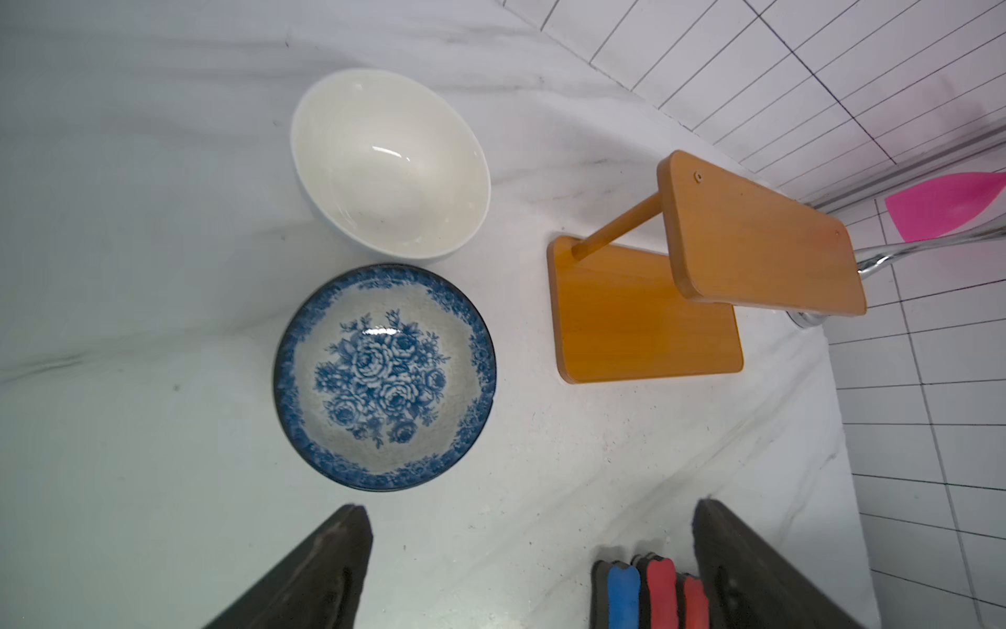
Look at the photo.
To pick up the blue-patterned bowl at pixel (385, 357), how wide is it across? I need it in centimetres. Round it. around 12 centimetres
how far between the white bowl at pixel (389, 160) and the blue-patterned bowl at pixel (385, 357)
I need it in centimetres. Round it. around 14 centimetres
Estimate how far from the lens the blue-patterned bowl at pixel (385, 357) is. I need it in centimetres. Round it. around 24 centimetres
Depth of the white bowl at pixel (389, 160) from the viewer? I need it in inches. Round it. around 11 inches
